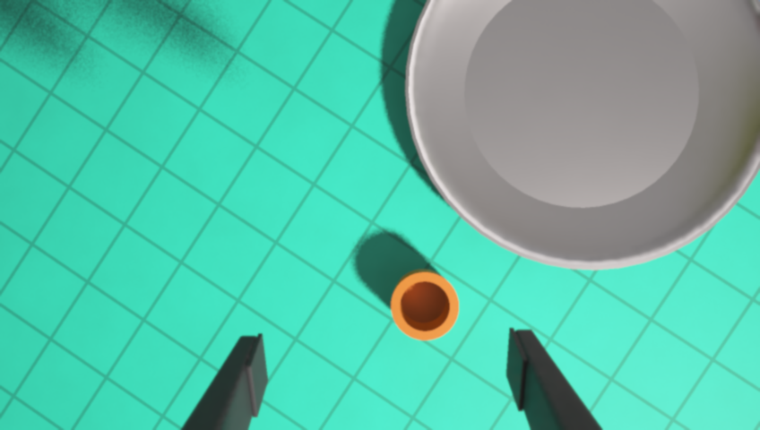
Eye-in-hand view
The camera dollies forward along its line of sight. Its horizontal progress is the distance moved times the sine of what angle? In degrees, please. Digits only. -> 2
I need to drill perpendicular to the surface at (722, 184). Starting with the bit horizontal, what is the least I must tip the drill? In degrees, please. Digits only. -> 62
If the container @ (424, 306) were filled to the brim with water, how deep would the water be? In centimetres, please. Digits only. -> 2.1
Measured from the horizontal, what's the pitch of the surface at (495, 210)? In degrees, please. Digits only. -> 22
